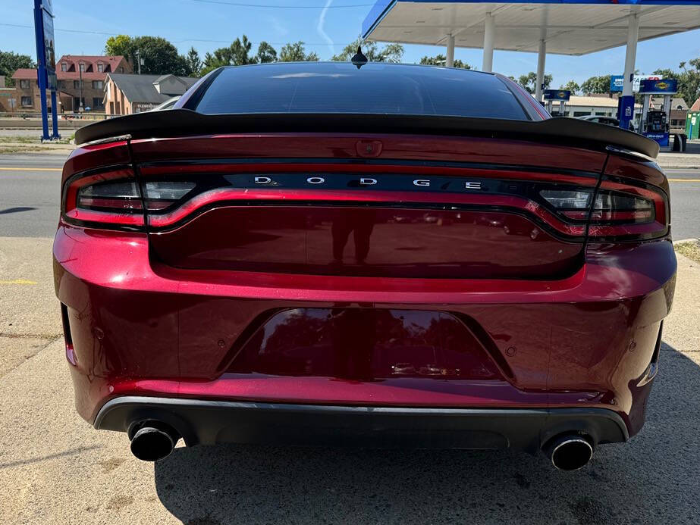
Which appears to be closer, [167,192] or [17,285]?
[167,192]

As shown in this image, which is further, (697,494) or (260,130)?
(697,494)

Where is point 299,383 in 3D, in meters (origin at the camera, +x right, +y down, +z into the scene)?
(-0.15, 0.36, 2.00)

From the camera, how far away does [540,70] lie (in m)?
33.8

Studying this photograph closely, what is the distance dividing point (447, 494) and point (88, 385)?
4.66ft

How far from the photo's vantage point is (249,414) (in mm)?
2011

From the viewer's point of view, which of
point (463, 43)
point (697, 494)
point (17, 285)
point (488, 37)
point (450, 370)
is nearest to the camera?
point (450, 370)

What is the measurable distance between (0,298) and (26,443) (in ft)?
8.16

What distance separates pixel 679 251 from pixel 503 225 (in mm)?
5941

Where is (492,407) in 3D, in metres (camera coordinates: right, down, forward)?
(0.42, 0.43, 2.01)

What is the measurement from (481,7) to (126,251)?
25.1 metres

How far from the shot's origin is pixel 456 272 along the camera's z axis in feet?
6.63

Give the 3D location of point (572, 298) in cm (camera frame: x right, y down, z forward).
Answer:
(66, 11, 201)

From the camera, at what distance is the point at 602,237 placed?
210 cm

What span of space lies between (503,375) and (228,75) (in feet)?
6.97

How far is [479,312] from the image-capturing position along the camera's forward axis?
1.98 metres

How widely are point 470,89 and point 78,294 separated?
1982 millimetres

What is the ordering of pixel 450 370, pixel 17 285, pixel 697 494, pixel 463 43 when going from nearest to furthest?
pixel 450 370 < pixel 697 494 < pixel 17 285 < pixel 463 43

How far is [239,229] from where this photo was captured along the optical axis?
2011 millimetres

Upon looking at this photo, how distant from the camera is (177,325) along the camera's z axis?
201 cm

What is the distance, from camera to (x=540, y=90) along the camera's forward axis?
33.5 meters

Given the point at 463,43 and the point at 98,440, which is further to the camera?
the point at 463,43

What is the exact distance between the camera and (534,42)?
35.6 m
